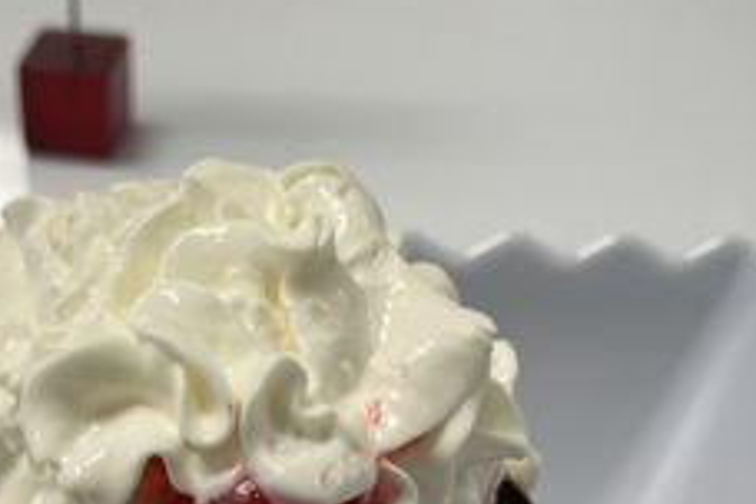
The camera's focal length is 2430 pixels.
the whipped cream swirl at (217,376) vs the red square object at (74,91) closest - The whipped cream swirl
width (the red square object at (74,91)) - 2.1 cm
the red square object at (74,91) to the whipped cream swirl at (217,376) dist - 17.6 cm
